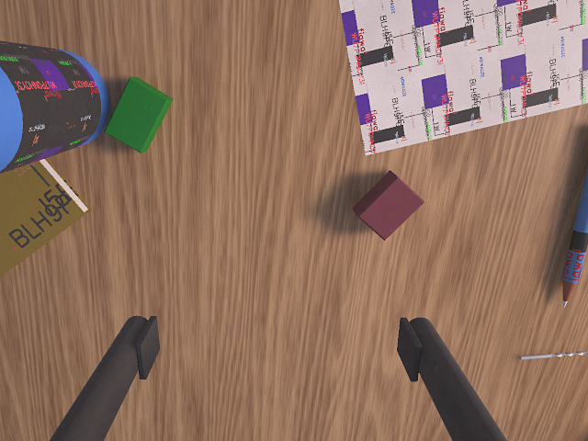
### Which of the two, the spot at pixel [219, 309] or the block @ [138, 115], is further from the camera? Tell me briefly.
Farther: the spot at pixel [219, 309]

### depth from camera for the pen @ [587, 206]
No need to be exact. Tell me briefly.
About 12 inches from the camera.

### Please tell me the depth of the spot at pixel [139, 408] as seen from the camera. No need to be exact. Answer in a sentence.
The depth is 14 inches.

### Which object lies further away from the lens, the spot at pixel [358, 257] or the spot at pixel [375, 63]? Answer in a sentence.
My answer is the spot at pixel [358, 257].

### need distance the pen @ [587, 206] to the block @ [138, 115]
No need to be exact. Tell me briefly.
Around 13 inches.

